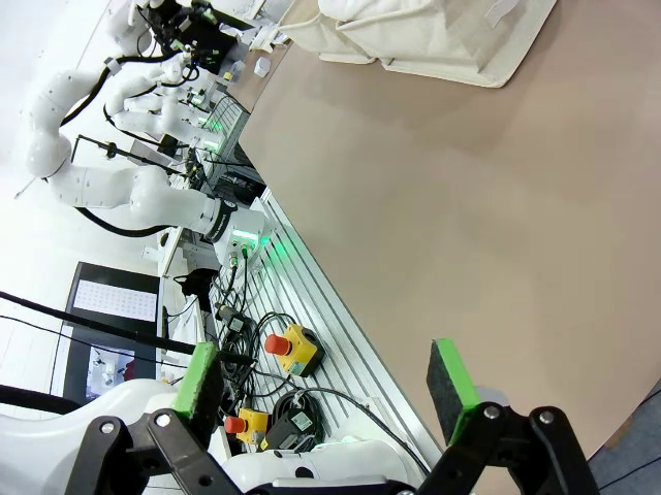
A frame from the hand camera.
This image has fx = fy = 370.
Seen from the camera, of pixel (518, 405) and pixel (10, 260) the further one is pixel (10, 260).
By my estimate, pixel (32, 377) is 217 cm from the camera.
The estimated depth of pixel (522, 146) from the camera is 33 cm.
Pixel (245, 118) lies at roughly 190 cm from the camera.
Weighing pixel (466, 395) against pixel (319, 162) for camera distance, the nearer is pixel (466, 395).
